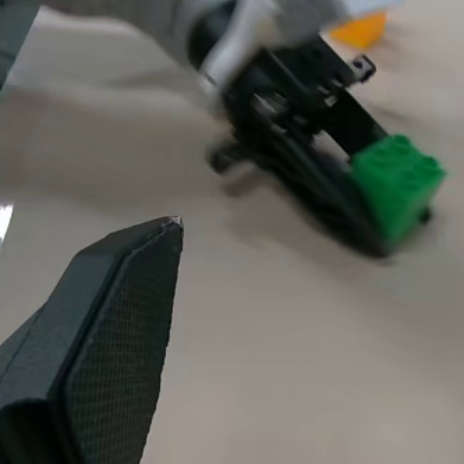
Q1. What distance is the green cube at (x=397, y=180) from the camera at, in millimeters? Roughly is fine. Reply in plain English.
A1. The depth is 237 mm.

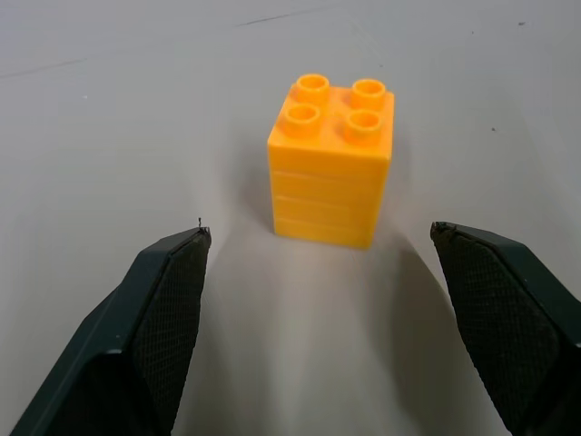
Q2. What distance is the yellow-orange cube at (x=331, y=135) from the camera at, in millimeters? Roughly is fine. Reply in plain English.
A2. The depth is 94 mm.

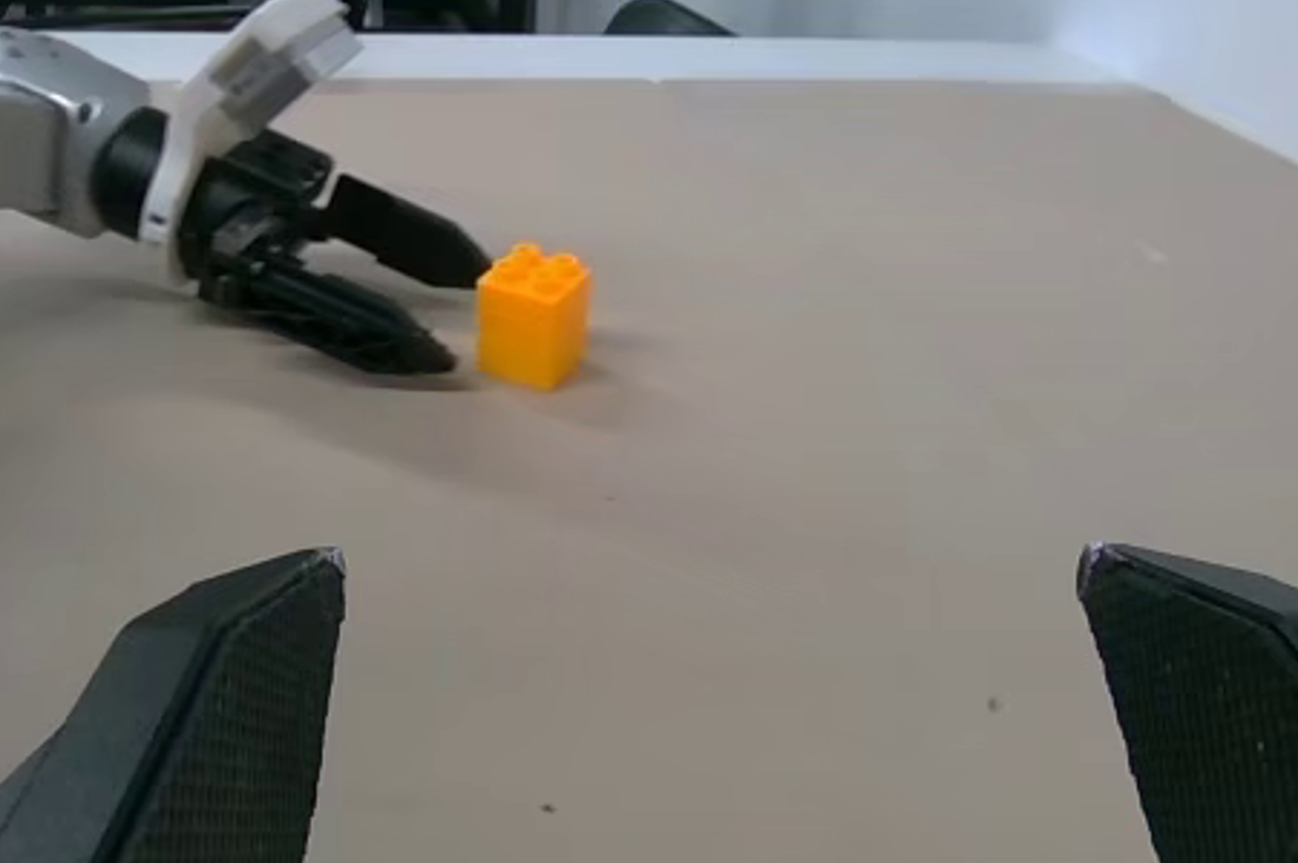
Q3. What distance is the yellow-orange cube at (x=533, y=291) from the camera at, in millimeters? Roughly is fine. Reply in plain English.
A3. The depth is 391 mm.

